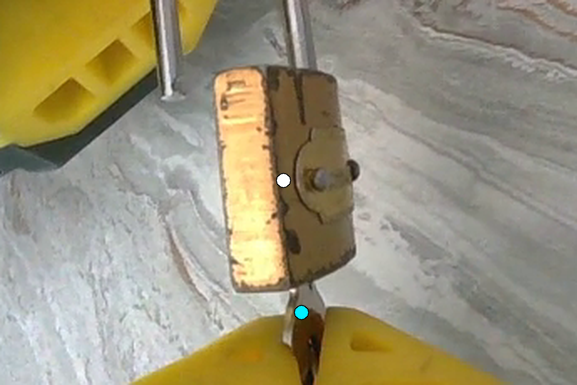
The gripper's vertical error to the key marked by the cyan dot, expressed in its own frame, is 1.0 centimetres up.
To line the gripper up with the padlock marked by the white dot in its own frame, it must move 3.1 centimetres up.
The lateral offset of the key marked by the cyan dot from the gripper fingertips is 0.1 centimetres to the left.
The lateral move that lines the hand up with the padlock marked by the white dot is 0.3 centimetres to the left.
